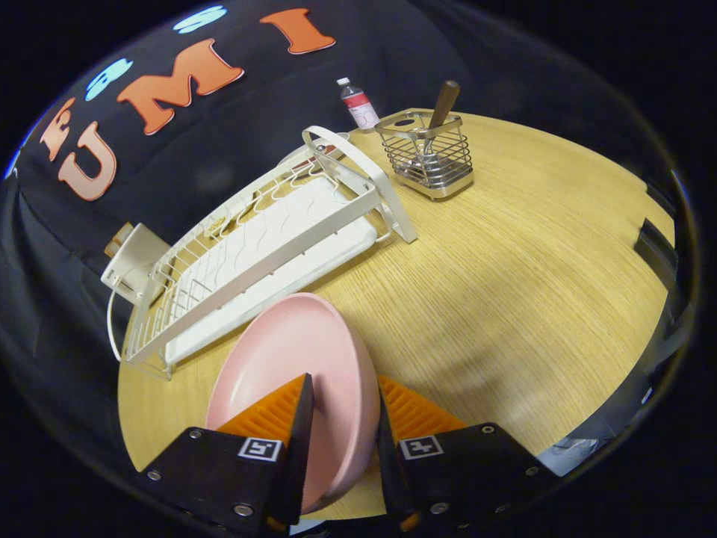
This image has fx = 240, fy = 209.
Quick one: depth of the surface at (513,257) in cm? No need to be exact. Spell it out. Seventeen centimetres
Quick one: depth of the surface at (169,160) in cm? No need to be exact. Spell it out. Forty-eight centimetres
Quick one: depth of the wooden table seen at (526,299) in cm? No need to be exact. Spell it out. Fifteen centimetres
Quick one: depth of the spoon seen at (440,112) in cm? No need to be exact. Spell it out. Sixteen centimetres
Quick one: depth of the small bottle seen at (358,102) in cm? No need to be exact. Spell it out. Forty-three centimetres
